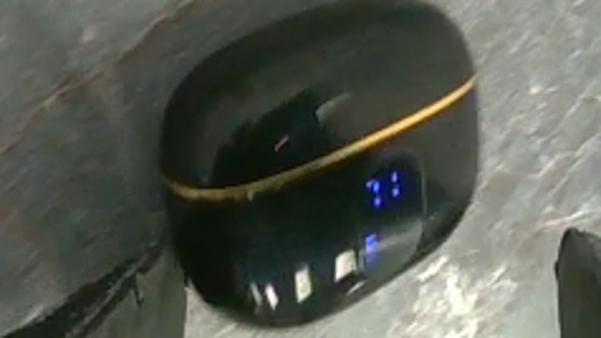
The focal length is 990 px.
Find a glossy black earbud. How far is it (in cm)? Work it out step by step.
Position in the image: (319, 157)
Opposite edges: (174, 232), (472, 83)
Apparent size = √((472 − 174)² + (232 − 83)²) = 333 px
Actual size ≈ 4.9 cm
Distance = focal length × actual size / apparent size = 990 × 4.9 / 333 = 14.6 cm
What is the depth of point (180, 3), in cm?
14.1
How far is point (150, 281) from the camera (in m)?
0.129
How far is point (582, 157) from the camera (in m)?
0.208
